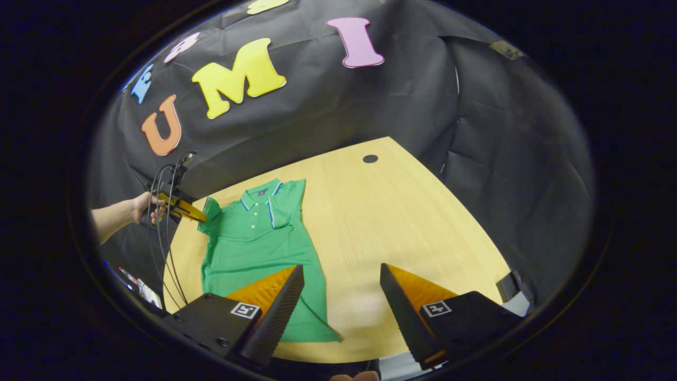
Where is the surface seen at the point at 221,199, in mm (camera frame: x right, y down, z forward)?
(-535, 21, 644)

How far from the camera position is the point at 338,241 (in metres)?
0.35

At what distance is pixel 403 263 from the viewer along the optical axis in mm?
275

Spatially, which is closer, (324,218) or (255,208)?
(324,218)

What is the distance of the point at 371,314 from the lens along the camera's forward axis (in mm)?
215

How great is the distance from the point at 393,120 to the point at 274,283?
0.71m

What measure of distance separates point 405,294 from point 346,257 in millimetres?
241

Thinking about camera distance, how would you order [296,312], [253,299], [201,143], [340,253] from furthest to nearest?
[201,143] > [340,253] > [296,312] > [253,299]

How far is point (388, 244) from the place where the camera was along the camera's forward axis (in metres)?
0.32

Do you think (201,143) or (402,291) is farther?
(201,143)

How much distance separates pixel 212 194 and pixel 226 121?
45.0cm

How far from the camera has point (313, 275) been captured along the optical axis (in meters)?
0.30

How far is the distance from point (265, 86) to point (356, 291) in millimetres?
718

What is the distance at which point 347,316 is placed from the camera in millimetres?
221

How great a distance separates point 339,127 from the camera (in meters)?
0.62

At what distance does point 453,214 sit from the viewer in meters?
0.32

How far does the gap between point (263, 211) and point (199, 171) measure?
487mm

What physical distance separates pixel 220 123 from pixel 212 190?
0.41 m

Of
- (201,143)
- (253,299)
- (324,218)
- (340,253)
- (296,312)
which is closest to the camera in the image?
(253,299)

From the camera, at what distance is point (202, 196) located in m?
0.70

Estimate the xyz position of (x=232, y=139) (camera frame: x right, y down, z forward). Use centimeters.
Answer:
(-43.3, -25.4, 55.8)

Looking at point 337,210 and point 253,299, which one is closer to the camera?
point 253,299

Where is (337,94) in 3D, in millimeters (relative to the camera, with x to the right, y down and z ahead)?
(-7, -406, 511)
